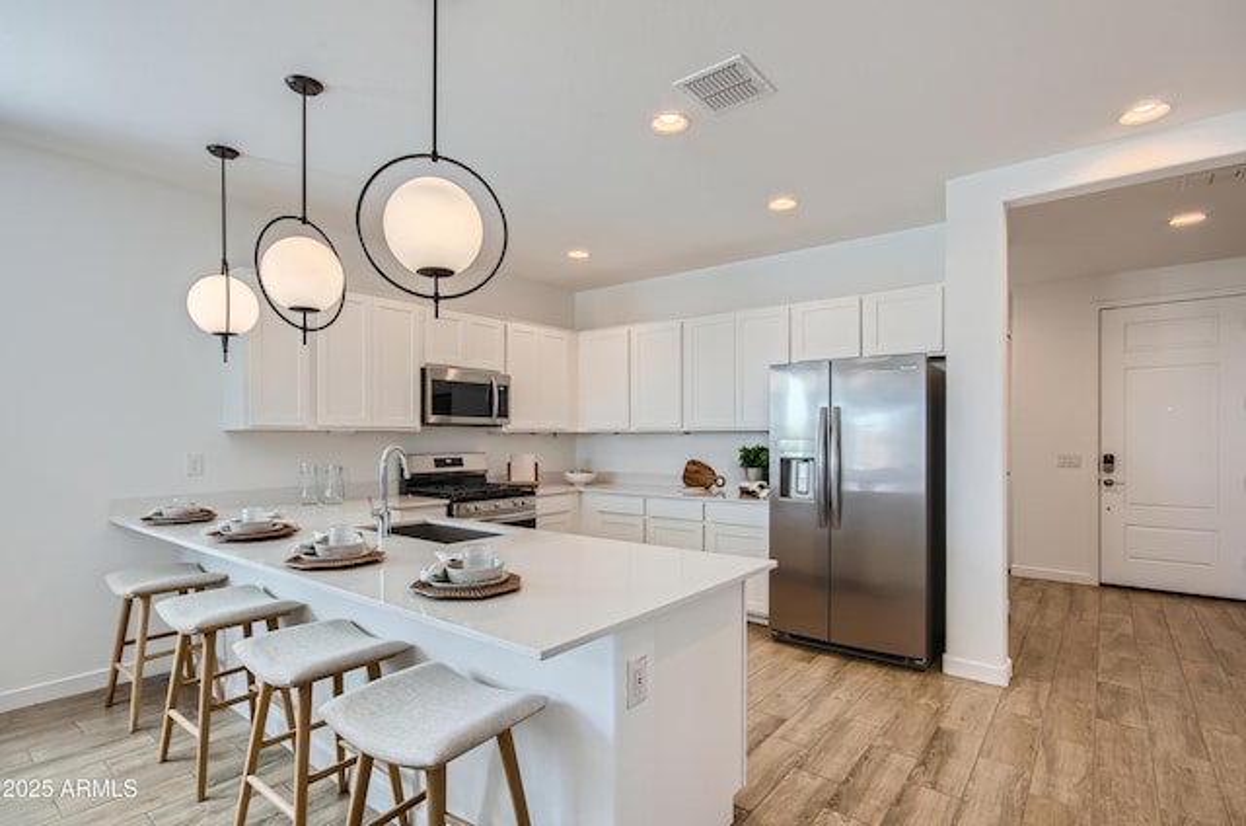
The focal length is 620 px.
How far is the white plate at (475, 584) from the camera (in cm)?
174.9
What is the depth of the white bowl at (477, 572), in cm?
174.1
